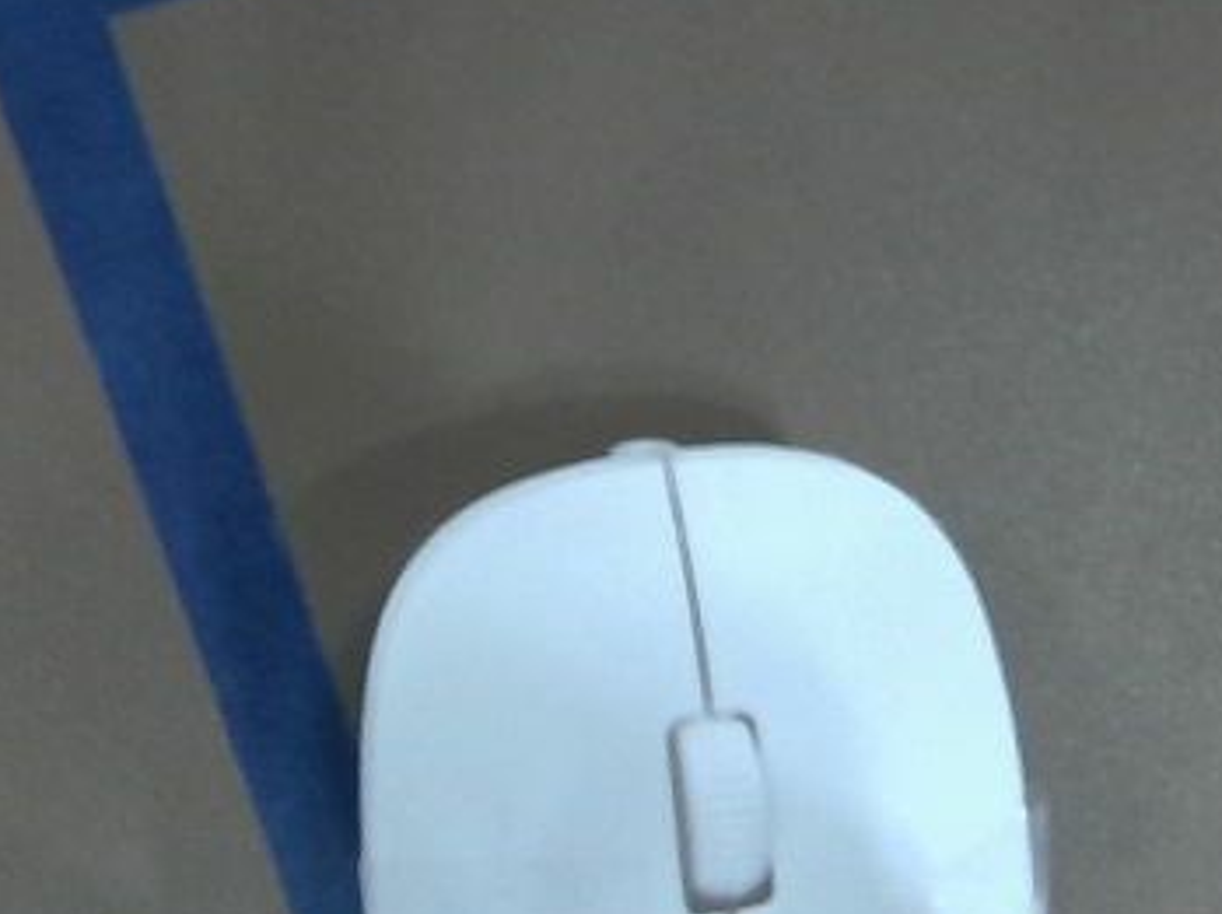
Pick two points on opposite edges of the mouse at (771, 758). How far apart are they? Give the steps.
Physical size: about 5.7 cm
Endpoints: (362, 758), (1020, 758)
Size in the image = 1020 - 362 = 658 px
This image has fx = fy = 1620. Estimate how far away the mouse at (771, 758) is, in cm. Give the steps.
Distance = focal length * physical size / size in the image = 1620 * 5.7 / 658 = 14.0 cm
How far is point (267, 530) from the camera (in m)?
0.15
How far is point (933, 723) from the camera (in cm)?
14.1
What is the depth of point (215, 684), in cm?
15.1
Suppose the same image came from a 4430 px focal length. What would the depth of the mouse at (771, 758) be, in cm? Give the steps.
Distance = focal length * physical size / size in the image = 4430 * 5.7 / 658 = 38.4 cm
